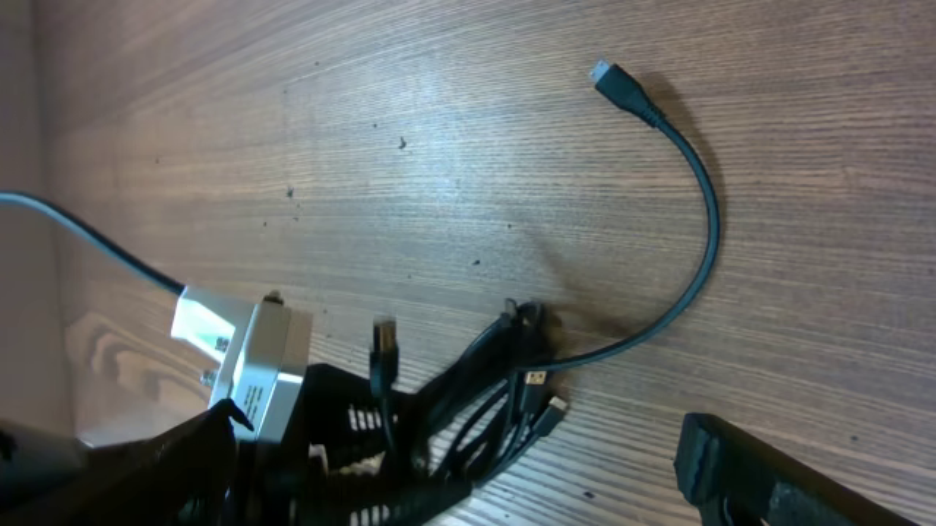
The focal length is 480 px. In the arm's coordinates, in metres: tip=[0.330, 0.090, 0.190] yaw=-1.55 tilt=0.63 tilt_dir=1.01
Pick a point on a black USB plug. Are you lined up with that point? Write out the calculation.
Black USB plug: pixel (619, 86)
Where the gripper would land if it went straight down: (653, 294)
Error right in the picture ≈ -0.021 m
Error up in the picture ≈ 0.113 m
Picture right, in the arm's axes = (cos(yaw), sin(yaw)) = (cos(-1.55), sin(-1.55)) = (0.021, -1.000)
Picture up, in the arm's axes = (-sin(yaw), cos(yaw)) = (1.000, 0.021)
Move = error right × picture right + error up × picture up = -0.021 × (0.021, -1.000) + 0.113 × (1.000, 0.021) = (0.113, 0.023) m
New position = tip + move = (0.330, 0.090) + (0.113, 0.023) = (0.443, 0.113) m
Length of the move = √(0.113² + 0.023²) = 0.115 m
Lined up (within 0.02 m)? 0.115 ≥ 0.02, so no
